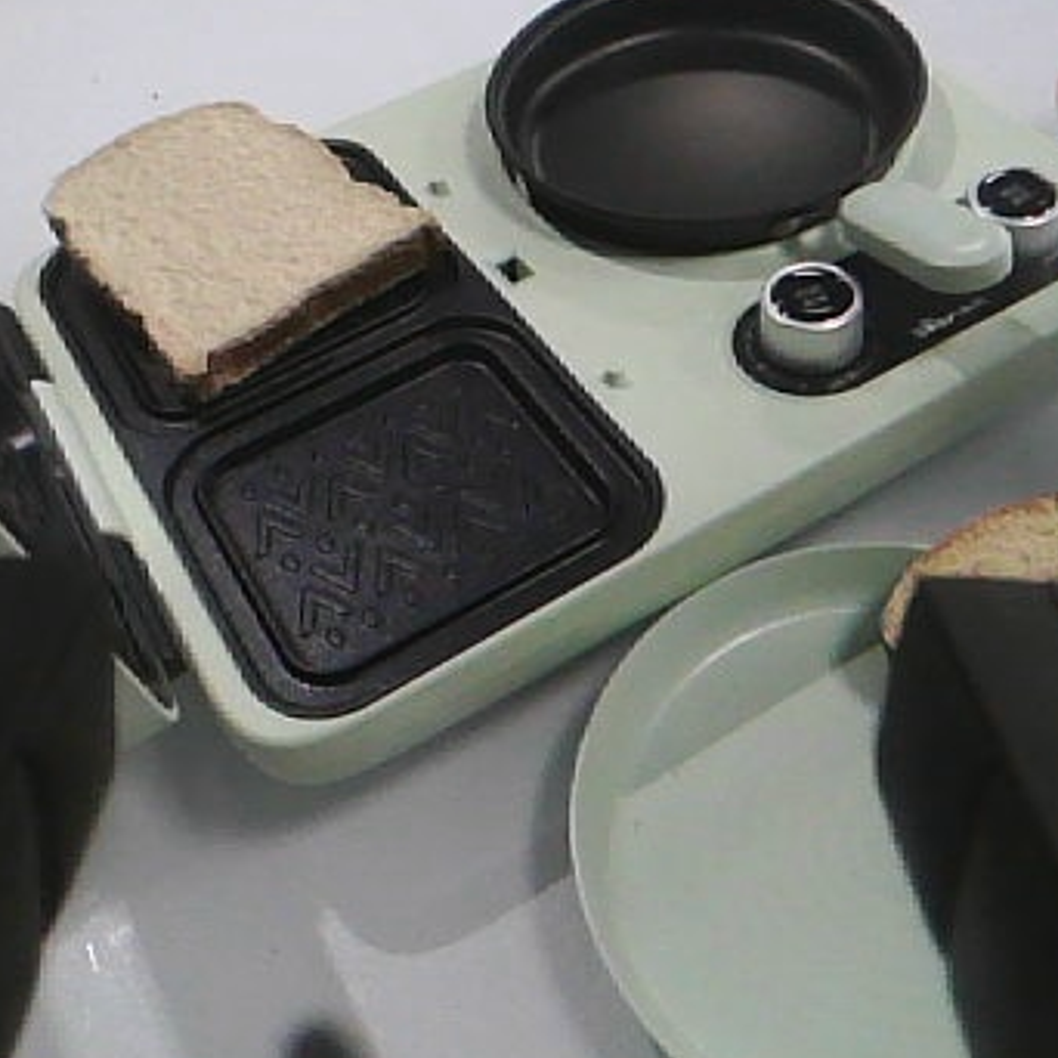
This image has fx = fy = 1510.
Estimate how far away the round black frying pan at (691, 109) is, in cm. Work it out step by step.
Real size ~ 16.3 cm
Edges: (487, 108), (920, 108)
Apparent size = 920 - 487 = 433 px
Depth = focal length * real size / apparent size = 1510 * 16.3 / 433 = 56.8 cm
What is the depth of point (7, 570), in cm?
10.8
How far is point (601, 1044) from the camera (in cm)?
40.7
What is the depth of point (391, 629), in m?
0.445
